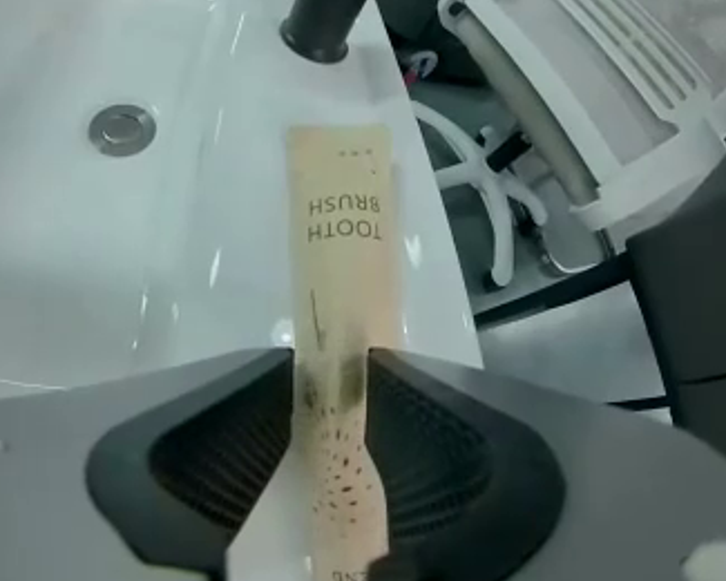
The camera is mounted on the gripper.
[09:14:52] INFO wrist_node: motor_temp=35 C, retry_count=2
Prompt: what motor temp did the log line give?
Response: 35 C

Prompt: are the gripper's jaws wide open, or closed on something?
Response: closed on something

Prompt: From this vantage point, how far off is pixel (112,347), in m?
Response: 0.199 m

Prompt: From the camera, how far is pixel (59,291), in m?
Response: 0.188 m

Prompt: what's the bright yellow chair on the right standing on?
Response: the chair is white, not yellow; it's on a grey floor

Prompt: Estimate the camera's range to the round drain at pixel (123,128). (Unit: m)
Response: 0.220 m

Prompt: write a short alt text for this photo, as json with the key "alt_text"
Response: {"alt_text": "a gripper holding a beige paper packet over a glossy white sink, with a white chair off to the right"}

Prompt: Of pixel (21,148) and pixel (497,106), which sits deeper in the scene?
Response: Pixel (497,106)

